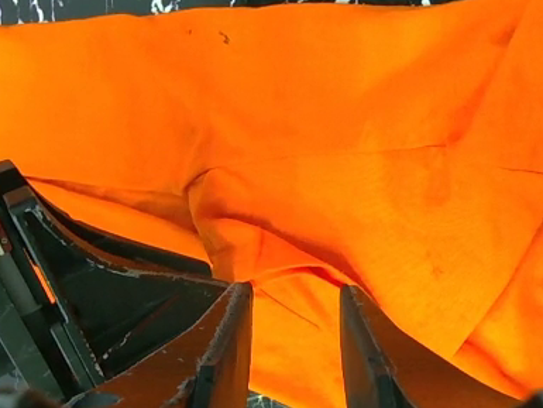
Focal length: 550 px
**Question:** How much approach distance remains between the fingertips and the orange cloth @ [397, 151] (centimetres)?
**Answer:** 10.6

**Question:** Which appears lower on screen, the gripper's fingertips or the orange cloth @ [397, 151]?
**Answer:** the gripper's fingertips

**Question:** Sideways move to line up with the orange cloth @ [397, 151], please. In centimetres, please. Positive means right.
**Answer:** 4.6

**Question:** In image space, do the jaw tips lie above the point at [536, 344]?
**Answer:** yes

